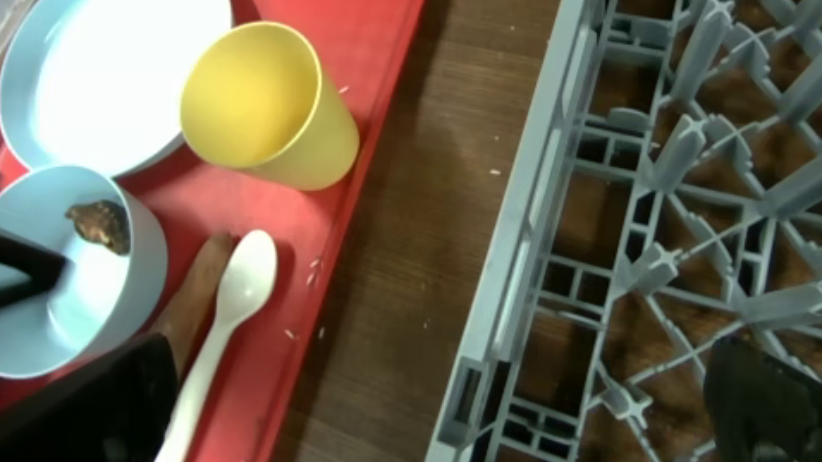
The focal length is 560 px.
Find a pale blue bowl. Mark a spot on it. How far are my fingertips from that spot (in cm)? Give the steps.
Where the fingertips would meet: at (438, 362), depth ~ 9.5 cm
Pale blue bowl: at (64, 325), depth ~ 34.1 cm
Forward = object depth - fingertip depth = 34.1 - 9.5 = 24.6 cm
Right of the fingertips ~ -23.2 cm
Down from the fingertips ~ 6.9 cm
Total distance = sqrt(forward**2 + right**2 + down**2) = sqrt(24.6**2 + (-23.2)**2 + 6.9**2) = 34.5 cm
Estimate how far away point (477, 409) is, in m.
0.202
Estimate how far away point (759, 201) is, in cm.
26.7
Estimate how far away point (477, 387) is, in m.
0.201
